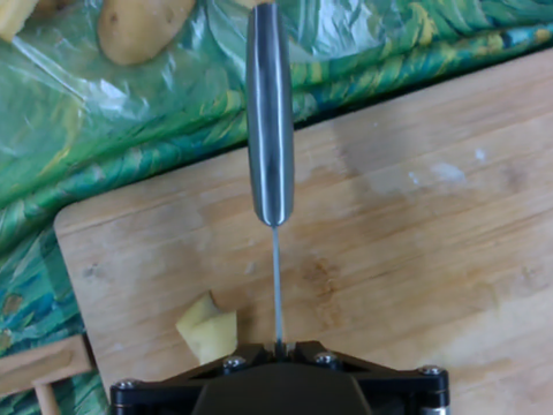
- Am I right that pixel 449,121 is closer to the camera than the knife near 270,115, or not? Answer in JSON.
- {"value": false}
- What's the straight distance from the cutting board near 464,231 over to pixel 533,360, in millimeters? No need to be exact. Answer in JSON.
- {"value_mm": 81}
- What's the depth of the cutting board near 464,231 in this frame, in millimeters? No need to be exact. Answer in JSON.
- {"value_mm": 294}
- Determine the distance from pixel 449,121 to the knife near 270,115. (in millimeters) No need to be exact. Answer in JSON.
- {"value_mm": 168}
